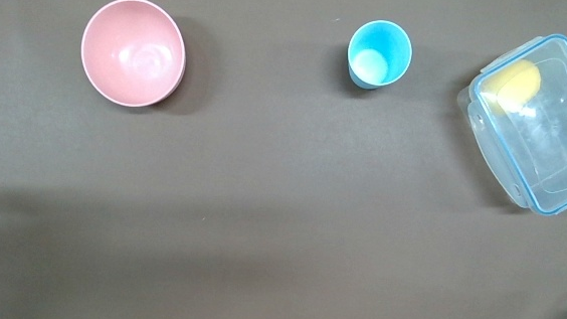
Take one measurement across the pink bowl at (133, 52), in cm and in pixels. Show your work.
True span ≈ 13.5 cm
Edge pixels: (97, 89), (169, 16)
Apparent span = √((169 - 97)² + (89 - 16)²) = 103 px
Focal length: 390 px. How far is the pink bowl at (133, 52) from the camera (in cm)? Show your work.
Distance = focal length × true span / apparent span = 390 × 13.5 / 103 = 51.1 cm
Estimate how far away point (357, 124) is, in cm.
56.1
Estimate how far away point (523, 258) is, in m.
0.578
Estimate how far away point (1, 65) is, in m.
0.558
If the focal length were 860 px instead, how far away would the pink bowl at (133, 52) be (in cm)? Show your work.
Distance = focal length × true span / apparent span = 860 × 13.5 / 103 = 112.7 cm
